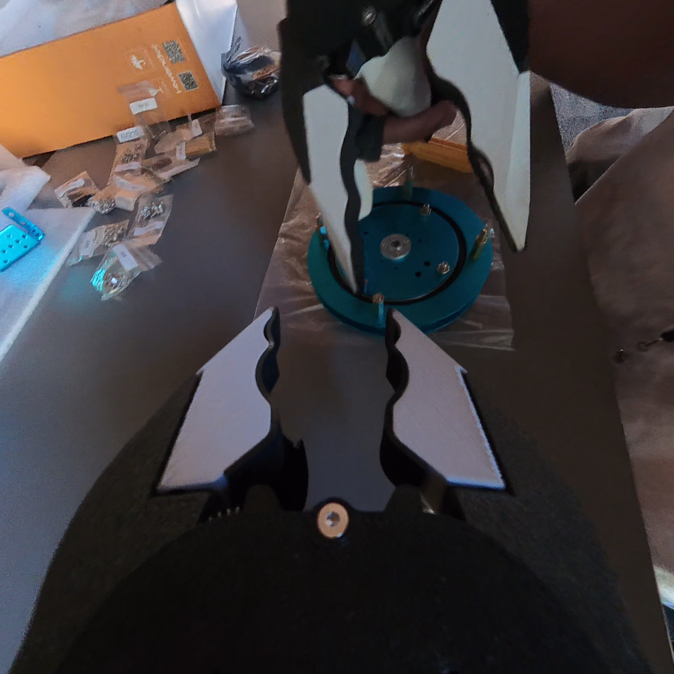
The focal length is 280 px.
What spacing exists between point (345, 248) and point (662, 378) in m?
0.20

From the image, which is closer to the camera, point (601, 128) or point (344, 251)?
point (344, 251)

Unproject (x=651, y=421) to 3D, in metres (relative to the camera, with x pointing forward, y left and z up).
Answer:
(0.166, -0.185, -0.050)

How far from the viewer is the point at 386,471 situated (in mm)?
80

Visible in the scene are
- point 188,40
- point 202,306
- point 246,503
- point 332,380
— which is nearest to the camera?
point 246,503

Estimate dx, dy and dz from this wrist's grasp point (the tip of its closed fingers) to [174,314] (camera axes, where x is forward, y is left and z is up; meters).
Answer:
(0.074, 0.130, 0.004)

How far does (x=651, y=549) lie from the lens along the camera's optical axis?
0.569ft

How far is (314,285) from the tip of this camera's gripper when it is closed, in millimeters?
47

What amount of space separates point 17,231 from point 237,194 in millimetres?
207

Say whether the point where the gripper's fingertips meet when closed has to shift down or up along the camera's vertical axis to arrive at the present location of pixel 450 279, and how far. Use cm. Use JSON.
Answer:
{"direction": "up", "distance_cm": 2.1}

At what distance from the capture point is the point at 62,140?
358 mm

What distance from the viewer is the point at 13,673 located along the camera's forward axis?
39 millimetres

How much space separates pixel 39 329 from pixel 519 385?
0.37m

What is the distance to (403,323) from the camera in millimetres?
120

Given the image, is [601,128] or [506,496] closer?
[506,496]

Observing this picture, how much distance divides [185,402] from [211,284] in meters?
0.18

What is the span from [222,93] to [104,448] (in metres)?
0.42

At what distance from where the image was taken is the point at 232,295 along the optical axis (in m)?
0.23

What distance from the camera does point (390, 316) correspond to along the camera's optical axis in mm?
127

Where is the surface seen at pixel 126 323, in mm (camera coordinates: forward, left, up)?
(229, 170, 11)

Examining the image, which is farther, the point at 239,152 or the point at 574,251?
the point at 239,152

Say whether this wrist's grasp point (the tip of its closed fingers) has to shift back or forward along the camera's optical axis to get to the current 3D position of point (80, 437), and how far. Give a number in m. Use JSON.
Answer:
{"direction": "forward", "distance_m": 0.041}

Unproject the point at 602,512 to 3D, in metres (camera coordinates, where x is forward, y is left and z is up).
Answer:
(0.137, -0.129, -0.085)

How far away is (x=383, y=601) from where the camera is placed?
4.2 centimetres

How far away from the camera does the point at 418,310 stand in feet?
0.56

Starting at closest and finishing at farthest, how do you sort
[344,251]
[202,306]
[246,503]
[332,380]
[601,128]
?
[246,503], [344,251], [332,380], [202,306], [601,128]

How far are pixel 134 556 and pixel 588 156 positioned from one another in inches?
21.08
